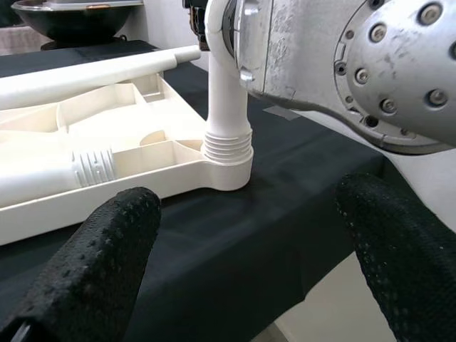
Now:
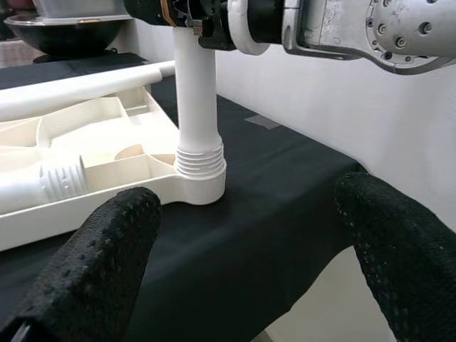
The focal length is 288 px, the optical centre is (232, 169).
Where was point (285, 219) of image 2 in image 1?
[311, 207]
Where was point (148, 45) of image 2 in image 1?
[158, 33]
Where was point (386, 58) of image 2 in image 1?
moved
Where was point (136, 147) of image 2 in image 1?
[159, 132]
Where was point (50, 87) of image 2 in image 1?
[65, 72]
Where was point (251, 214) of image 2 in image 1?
[279, 201]
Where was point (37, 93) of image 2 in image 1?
[53, 79]
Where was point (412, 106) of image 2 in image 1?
hidden
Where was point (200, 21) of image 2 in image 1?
moved
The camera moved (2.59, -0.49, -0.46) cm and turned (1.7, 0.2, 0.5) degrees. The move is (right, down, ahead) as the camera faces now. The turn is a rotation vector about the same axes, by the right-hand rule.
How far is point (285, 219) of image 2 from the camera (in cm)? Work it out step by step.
In image 1: (311, 207)
Lens distortion: small
With the camera's turn undone = (311, 207) rotated by (-1.7, -0.2, -0.5) degrees = (311, 215)
Shift in x = 311 - 285 = 26 px
Pixels from centre = 311 - 232 = 79 px
Depth = (focal length × move right - pixels from centre × move ahead) / shift = (288 × 2.59 - 79 × (-0.46)) / 26 = (745.92 - (-36.34)) / 26 = 782.26 / 26 = 30.1 cm
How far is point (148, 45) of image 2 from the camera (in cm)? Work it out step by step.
In image 1: (158, 33)
Lens distortion: small
With the camera's turn undone = (158, 33) rotated by (-1.7, -0.2, -0.5) degrees = (157, 44)
Shift in x = 157 - 148 = 9 px, too small to triangulate
Estimated depth ≈ 82.6 cm
